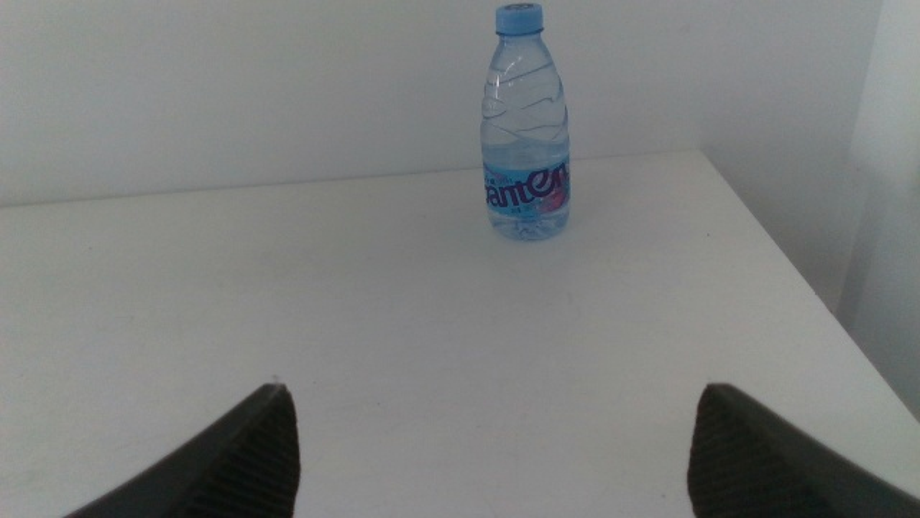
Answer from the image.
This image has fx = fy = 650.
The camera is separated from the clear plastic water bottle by 45.1 cm.
